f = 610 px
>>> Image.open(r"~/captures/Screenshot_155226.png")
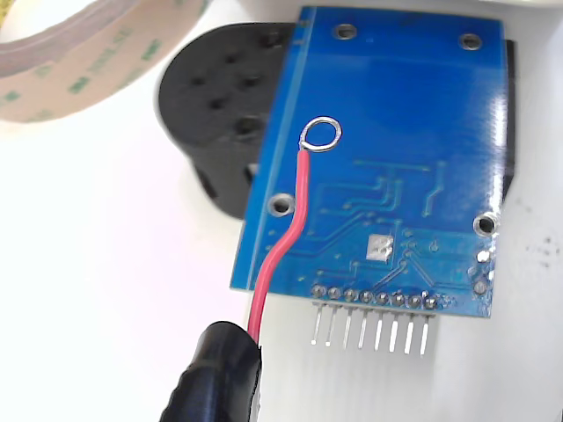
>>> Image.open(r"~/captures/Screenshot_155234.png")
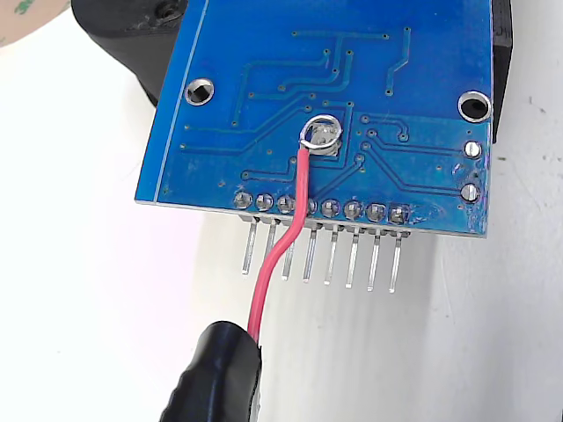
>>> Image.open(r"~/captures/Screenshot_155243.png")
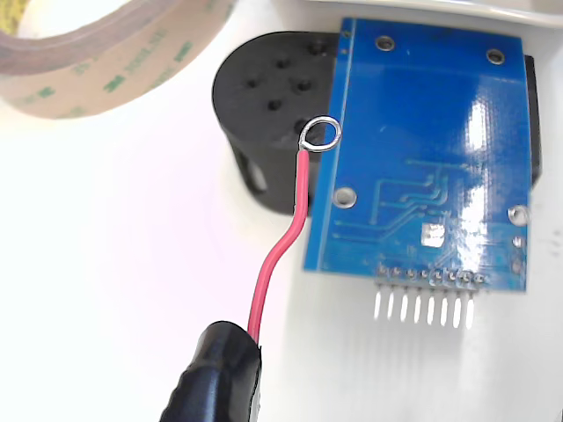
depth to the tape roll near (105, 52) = 32 centimetres.
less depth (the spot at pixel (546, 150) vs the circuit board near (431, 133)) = The circuit board near (431, 133).
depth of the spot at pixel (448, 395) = 27 centimetres.
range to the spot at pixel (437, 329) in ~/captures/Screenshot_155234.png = 20 centimetres.
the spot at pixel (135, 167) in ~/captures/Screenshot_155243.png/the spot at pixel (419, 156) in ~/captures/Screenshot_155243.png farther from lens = The spot at pixel (135, 167) in ~/captures/Screenshot_155243.png.
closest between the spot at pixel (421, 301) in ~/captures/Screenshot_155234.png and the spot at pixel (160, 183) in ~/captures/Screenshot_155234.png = The spot at pixel (160, 183) in ~/captures/Screenshot_155234.png.
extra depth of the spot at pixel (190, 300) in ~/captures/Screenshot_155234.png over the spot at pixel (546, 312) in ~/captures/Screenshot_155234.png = 3 centimetres.
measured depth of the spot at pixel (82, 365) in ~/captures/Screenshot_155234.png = 23 centimetres.
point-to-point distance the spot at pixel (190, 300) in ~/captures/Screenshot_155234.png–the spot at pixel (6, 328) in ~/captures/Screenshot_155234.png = 10 centimetres.
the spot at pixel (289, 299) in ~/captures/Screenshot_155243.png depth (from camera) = 30 centimetres.
